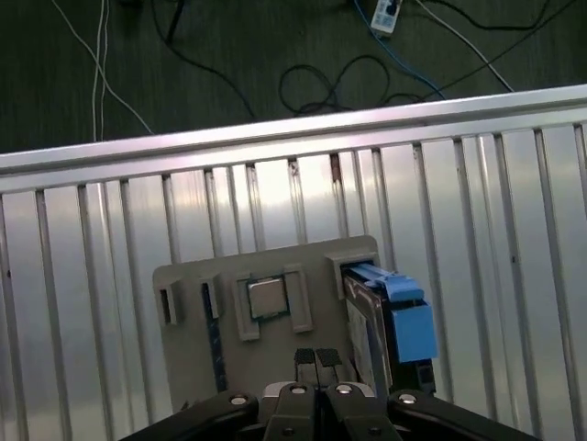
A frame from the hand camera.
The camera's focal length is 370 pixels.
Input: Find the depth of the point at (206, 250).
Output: 13.4 in
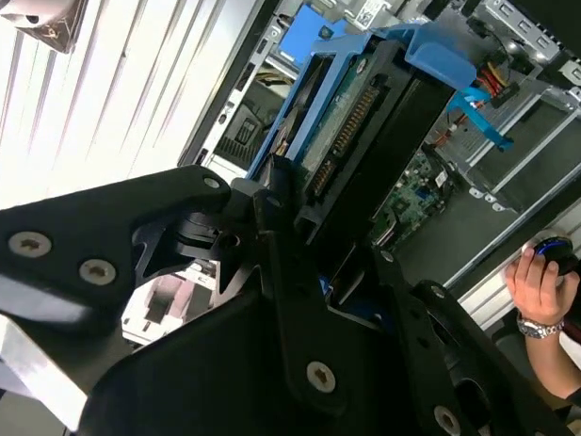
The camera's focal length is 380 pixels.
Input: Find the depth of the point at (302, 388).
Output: 2.4 in
